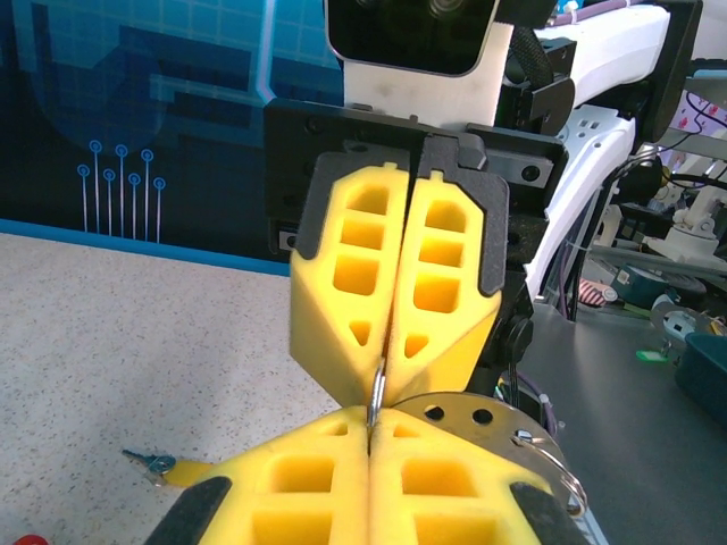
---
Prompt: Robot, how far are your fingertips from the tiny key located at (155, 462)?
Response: Distance from the fingertips to the tiny key located at (155, 462): 29.2cm.

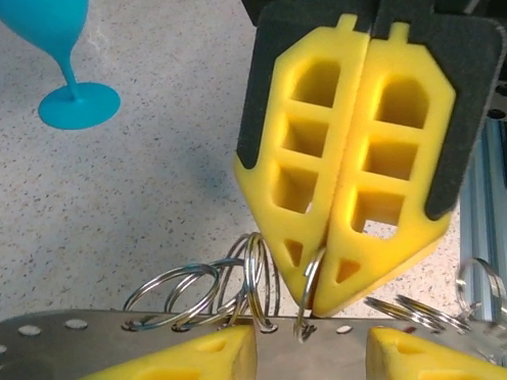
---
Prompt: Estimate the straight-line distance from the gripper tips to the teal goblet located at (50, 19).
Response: Distance from the fingertips to the teal goblet located at (50, 19): 34.1cm.

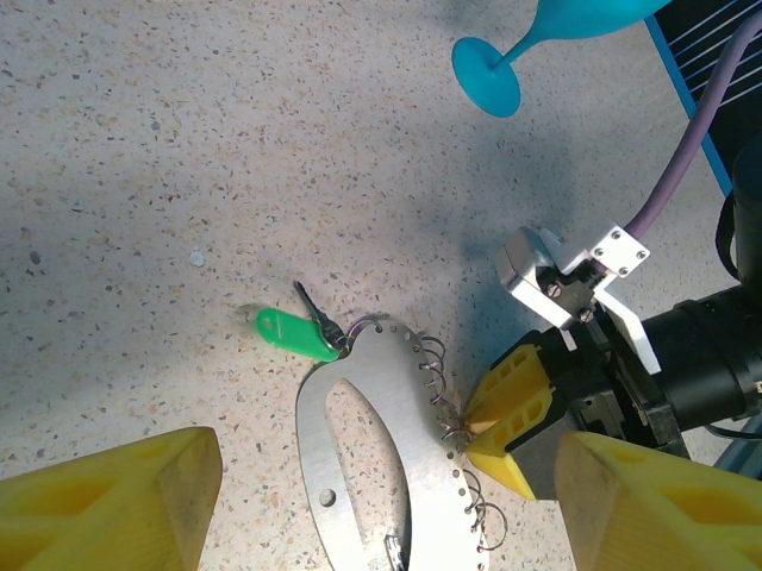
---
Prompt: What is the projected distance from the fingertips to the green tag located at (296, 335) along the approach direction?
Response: The axial distance from the jaws to the green tag located at (296, 335) is 12.6cm.

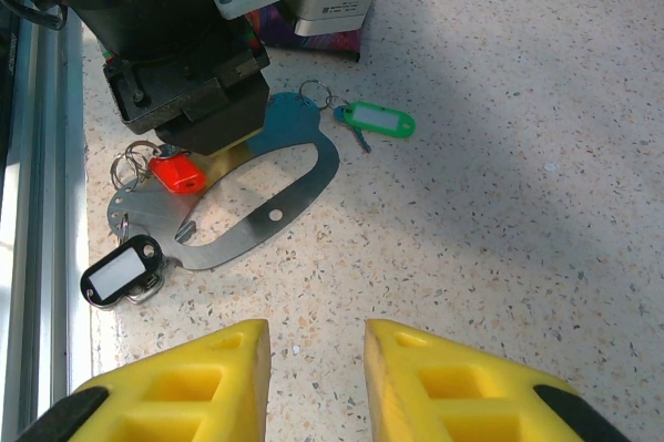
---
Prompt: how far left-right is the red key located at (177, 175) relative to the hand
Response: The left/right displacement of the red key located at (177, 175) relative to the tool tip is 7.9cm to the left.

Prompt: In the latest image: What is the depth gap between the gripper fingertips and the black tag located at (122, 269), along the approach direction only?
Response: In the gripper's forward direction, the gap from the tips to the black tag located at (122, 269) measures 11.1cm.

